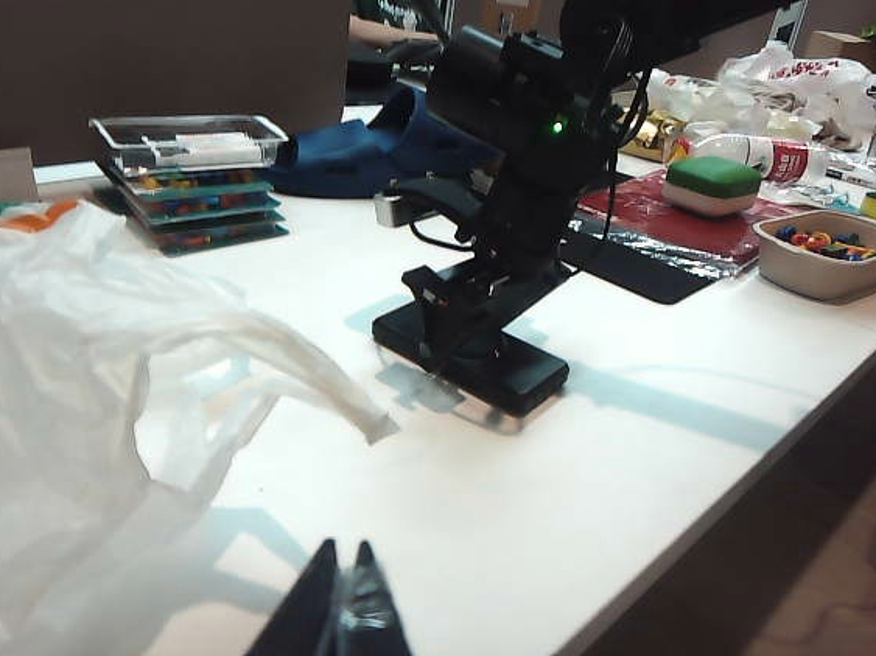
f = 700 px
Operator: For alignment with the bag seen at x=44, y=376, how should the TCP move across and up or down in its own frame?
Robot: left by 0.124 m, then down by 0.073 m
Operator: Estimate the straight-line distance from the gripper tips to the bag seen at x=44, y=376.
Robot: 0.201 m
